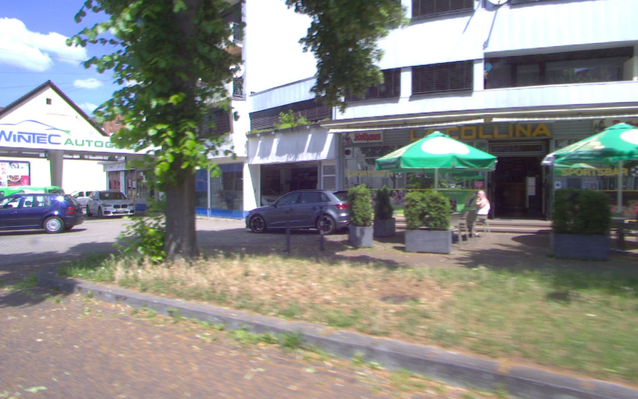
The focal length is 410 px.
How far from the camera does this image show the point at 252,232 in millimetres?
14779

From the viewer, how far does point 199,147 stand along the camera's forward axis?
573 centimetres

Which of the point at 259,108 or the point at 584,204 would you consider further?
the point at 259,108

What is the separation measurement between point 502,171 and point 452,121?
7702 millimetres

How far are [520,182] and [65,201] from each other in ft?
63.3

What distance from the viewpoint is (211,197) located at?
23.2 m

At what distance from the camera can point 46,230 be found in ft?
54.0

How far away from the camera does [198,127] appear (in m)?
6.27

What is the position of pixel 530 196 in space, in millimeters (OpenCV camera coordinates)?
(7395, -92, 13902)

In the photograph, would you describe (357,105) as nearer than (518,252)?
No

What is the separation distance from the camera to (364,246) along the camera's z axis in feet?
32.3

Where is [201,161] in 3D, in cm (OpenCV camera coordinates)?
(-157, -50, 561)

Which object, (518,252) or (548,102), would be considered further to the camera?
(548,102)

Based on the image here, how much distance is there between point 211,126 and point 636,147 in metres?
8.38

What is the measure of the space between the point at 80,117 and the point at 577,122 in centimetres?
5072

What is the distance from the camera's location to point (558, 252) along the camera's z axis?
8.04 meters

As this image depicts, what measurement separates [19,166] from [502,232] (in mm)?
49012

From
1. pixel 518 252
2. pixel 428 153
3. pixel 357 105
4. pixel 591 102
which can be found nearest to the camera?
pixel 518 252

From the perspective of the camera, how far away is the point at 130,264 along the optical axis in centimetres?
664

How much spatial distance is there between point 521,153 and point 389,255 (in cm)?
773

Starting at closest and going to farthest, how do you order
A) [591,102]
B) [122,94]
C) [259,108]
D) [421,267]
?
[122,94] < [421,267] < [591,102] < [259,108]

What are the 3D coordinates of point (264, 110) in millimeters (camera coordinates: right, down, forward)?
(-2563, -4076, 19575)

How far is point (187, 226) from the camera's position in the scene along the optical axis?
6445 millimetres
